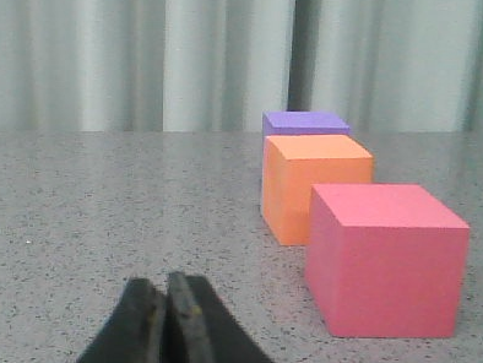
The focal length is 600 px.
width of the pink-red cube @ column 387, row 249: 8.1 cm.
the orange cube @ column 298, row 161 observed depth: 38.6 cm.
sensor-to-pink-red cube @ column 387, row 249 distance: 28.5 cm.
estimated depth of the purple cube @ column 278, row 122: 49.2 cm.
